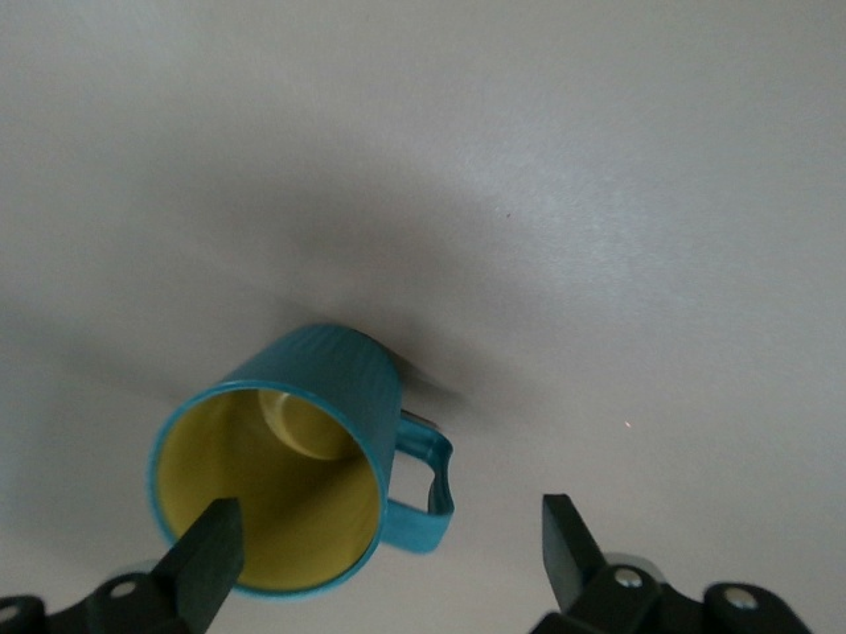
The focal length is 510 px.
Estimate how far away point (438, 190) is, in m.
0.236
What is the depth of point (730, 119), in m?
0.222
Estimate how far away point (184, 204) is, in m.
0.245
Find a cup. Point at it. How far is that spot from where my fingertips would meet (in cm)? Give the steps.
Where the fingertips would meet: pixel (392, 505), depth ~ 16.4 cm
Cup: pixel (298, 435), depth ~ 25.9 cm
Forward = object depth - fingertip depth = 25.9 - 16.4 = 9.5 cm
Right of the fingertips ~ -5.4 cm
Down from the fingertips ~ -0.1 cm
Total distance = sqrt(forward**2 + right**2 + down**2) = sqrt(9.5**2 + (-5.4)**2 + (-0.1)**2) = 10.9 cm
